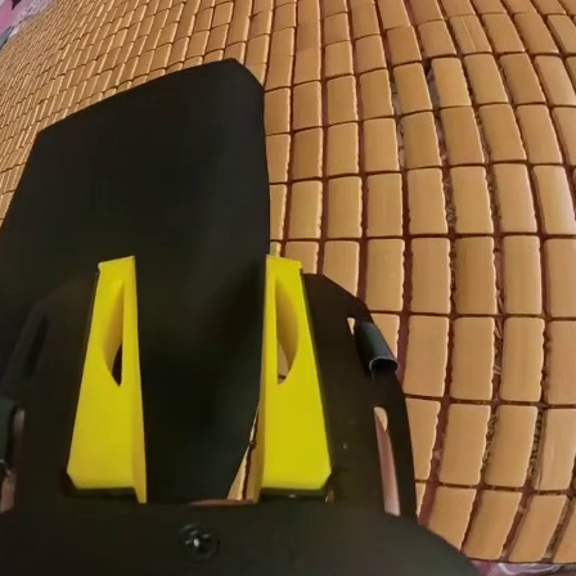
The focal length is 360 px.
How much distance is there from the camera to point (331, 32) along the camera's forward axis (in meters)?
0.239

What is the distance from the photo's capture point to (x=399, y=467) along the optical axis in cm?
6.9

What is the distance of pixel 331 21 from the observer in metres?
0.243

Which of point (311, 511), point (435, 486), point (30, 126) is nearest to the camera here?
point (311, 511)

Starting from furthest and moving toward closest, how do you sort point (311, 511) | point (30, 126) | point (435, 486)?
point (30, 126)
point (435, 486)
point (311, 511)

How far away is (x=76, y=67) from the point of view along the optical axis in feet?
1.263

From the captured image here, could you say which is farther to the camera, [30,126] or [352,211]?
[30,126]

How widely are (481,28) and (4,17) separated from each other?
4.647 feet

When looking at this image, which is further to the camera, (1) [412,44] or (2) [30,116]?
(2) [30,116]

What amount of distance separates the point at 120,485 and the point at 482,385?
0.543 ft

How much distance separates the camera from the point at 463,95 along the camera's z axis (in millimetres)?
194

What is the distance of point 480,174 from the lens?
18.3cm

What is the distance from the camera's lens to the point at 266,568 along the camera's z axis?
0.146 ft

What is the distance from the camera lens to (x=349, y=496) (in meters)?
0.061

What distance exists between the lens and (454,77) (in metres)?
0.198

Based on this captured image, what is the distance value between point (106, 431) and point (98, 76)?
0.453m

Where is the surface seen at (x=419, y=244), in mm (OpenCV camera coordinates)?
(71, -21, 189)

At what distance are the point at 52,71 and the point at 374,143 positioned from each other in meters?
0.527

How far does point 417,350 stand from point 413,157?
0.350ft

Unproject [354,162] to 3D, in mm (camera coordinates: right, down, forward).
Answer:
(42, -74, 213)

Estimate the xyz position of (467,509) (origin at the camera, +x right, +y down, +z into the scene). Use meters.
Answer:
(0.092, 0.106, 0.152)

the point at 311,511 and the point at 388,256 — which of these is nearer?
the point at 311,511

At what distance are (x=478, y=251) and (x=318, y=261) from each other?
88mm
